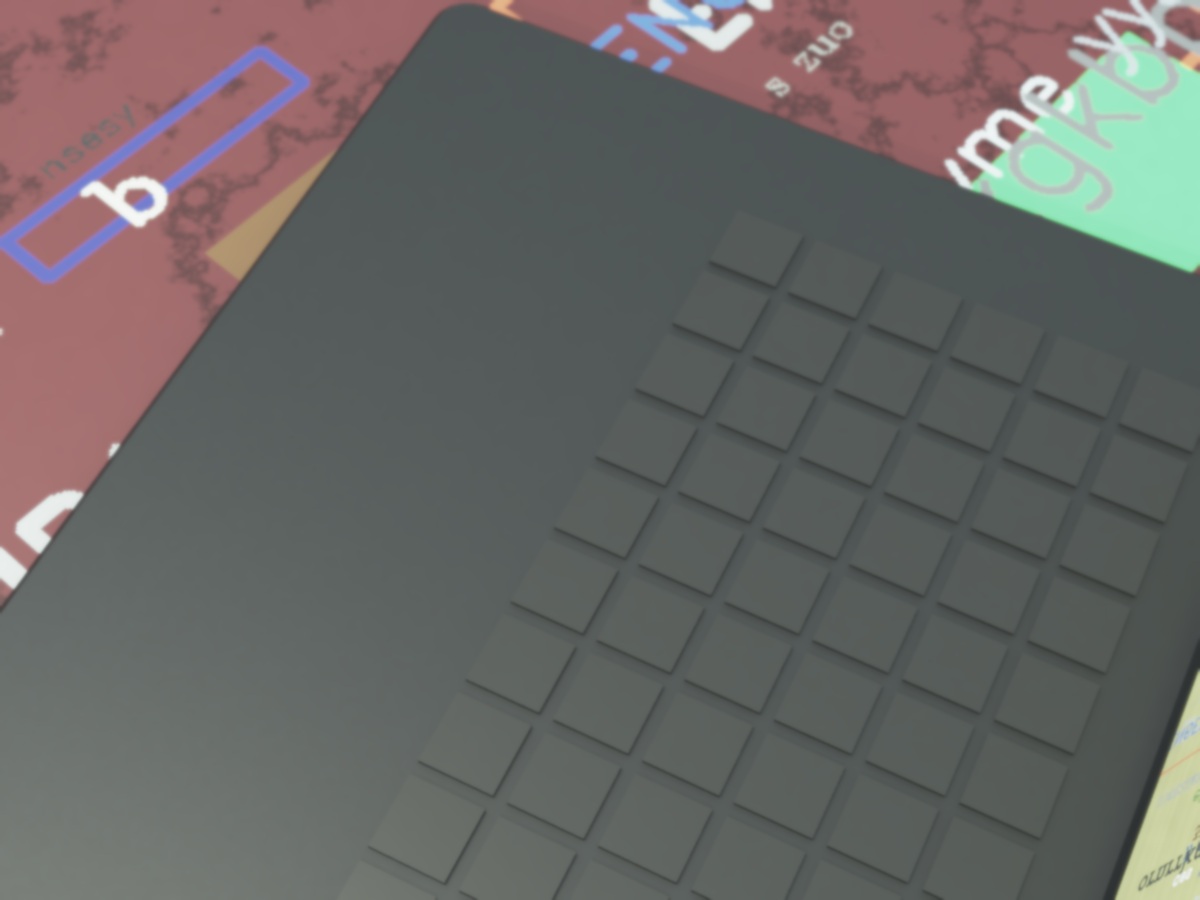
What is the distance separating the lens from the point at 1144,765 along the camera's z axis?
1.256 feet

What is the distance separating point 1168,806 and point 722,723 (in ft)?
0.27

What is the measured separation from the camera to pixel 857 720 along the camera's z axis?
38.6cm

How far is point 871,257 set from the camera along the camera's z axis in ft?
1.47

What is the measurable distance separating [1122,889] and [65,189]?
11.06 inches

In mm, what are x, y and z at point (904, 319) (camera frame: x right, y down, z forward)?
(66, -28, 436)

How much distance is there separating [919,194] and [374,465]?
0.460 feet

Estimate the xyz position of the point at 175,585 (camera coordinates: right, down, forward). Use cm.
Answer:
(-8.5, 2.7, 40.0)

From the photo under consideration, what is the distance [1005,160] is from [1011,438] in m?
0.09

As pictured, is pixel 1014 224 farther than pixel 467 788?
Yes

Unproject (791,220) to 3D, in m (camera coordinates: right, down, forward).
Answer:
(0.043, -0.052, 0.452)

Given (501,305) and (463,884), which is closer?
(463,884)

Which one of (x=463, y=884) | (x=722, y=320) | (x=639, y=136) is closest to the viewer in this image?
(x=463, y=884)

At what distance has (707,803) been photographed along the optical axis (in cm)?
37.7

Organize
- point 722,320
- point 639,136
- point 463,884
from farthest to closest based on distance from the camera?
point 639,136, point 722,320, point 463,884

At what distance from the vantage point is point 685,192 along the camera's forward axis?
0.46 metres

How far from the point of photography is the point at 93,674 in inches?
15.33

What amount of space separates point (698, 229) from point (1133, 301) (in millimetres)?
97

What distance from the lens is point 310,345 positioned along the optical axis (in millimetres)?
431

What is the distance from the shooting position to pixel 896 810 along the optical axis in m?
0.38

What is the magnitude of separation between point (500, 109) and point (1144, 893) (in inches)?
9.04

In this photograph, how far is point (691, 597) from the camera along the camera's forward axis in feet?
1.31
